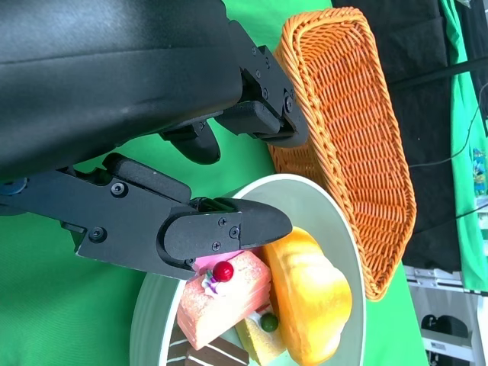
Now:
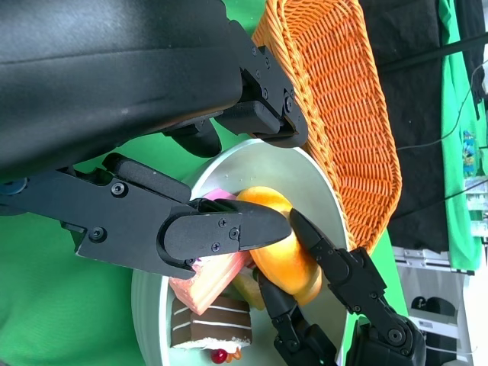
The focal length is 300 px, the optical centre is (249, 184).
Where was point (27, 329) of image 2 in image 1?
out of view
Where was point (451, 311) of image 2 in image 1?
[463, 332]
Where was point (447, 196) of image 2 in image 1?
[458, 215]
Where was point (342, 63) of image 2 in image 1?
[354, 89]
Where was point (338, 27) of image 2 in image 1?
[350, 54]
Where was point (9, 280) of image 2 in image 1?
[16, 334]
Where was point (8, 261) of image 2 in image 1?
[16, 314]
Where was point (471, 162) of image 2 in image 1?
[482, 180]
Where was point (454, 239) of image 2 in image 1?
[467, 258]
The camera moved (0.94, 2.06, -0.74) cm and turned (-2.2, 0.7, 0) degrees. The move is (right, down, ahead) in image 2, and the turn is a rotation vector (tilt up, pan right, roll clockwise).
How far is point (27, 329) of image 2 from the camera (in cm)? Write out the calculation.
Match in image 1: out of view, so can't triangulate
Depth ≈ 17.8 cm
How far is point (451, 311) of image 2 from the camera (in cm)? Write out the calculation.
Match in image 1: (463, 332)
Lens distortion: small
With the camera's turn undone = (463, 332) rotated by (2.2, -0.7, 0) degrees = (454, 317)
Disparity in y = 317 − 311 = 6 px, too small to triangulate
Depth ≈ 167.9 cm
